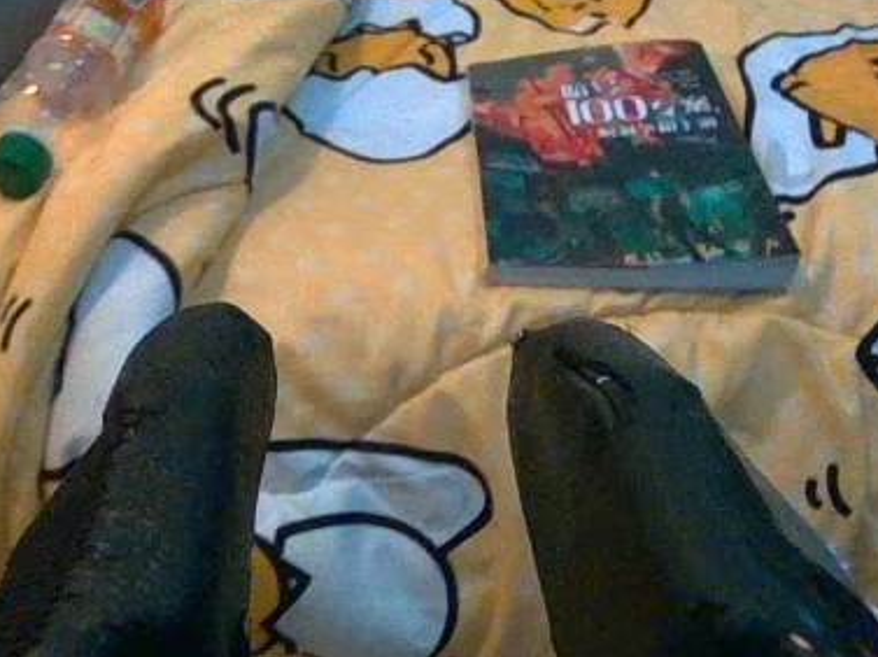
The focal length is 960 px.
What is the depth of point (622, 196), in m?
0.496
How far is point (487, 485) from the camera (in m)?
0.463
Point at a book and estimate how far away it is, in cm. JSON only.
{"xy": [622, 161], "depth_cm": 51.9}
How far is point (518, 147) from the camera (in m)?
0.542
